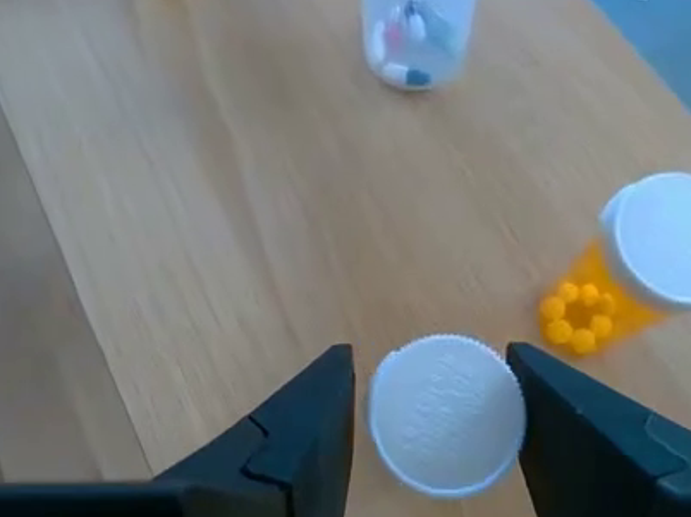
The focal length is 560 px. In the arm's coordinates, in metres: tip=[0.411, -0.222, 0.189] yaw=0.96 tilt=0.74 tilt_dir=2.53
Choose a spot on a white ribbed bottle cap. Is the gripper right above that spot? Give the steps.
White ribbed bottle cap: pixel (446, 411)
Going straight down, the gripper lands at: (439, 363)
Error right in the picture ≈ -0.001 m
Error up in the picture ≈ -0.011 m
Picture right, in the arm's axes = (cos(yaw), sin(yaw)) = (cos(0.96), sin(0.96)) = (0.574, 0.819)
Picture up, in the arm's axes = (-sin(yaw), cos(yaw)) = (-0.819, 0.574)
Move = error right × picture right + error up × picture up = -0.001 × (0.574, 0.819) + (-0.011) × (-0.819, 0.574) = (0.008, -0.007) m
New position = tip + move = (0.411, -0.222) + (0.008, -0.007) = (0.419, -0.229) m
Distance to move = √(0.008² + (-0.007)²) = 0.011 m
Lined up (within 0.02 m)? 0.011 < 0.02, so yes
